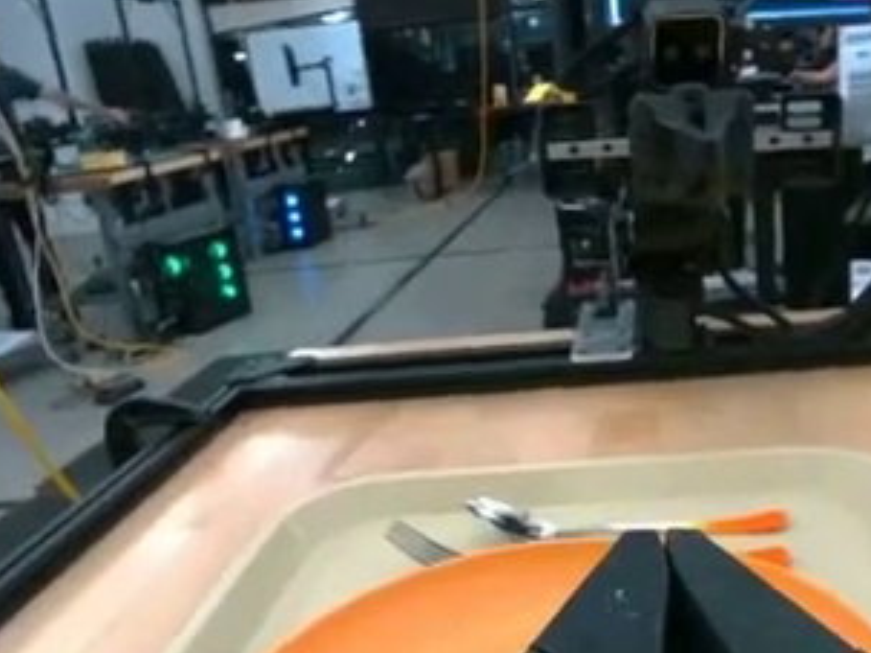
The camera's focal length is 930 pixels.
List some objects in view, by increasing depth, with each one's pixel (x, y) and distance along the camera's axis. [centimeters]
1. spoon with orange handle: [495, 513], 51.9 cm
2. black computer tower: [196, 286], 514.7 cm
3. computer monitor: [320, 61], 574.2 cm
4. black computer tower: [300, 217], 590.8 cm
5. cardboard box: [432, 176], 609.2 cm

